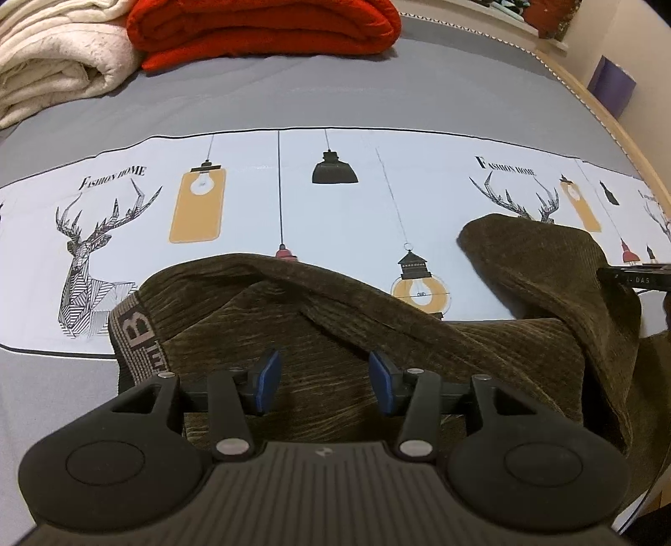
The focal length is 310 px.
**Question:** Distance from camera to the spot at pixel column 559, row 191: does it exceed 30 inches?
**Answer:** no

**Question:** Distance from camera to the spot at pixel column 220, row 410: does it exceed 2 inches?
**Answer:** yes

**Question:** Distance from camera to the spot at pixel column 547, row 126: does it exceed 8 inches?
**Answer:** yes

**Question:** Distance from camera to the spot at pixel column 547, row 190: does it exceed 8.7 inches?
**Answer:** yes

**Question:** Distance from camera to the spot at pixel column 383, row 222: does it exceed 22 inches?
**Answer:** no

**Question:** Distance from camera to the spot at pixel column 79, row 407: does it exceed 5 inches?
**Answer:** yes

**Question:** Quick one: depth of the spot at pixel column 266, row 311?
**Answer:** About 9.4 inches from the camera.

